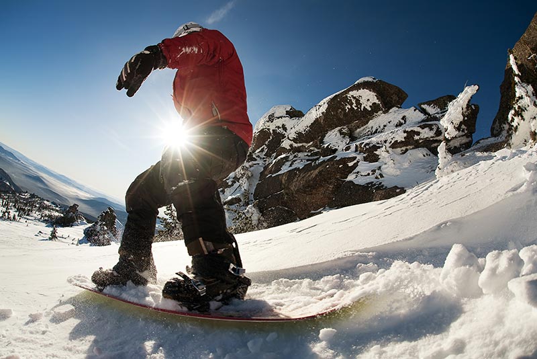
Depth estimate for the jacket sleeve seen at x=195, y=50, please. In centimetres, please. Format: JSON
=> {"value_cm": 168.4}
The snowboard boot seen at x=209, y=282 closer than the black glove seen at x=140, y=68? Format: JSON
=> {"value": true}
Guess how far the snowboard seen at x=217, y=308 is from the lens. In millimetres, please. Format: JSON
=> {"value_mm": 1273}
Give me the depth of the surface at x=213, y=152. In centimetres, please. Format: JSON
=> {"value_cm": 159.5}
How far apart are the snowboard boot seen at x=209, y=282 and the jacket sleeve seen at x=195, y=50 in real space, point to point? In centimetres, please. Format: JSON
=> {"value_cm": 114.2}
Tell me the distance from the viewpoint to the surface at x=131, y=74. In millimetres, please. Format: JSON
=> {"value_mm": 1528}
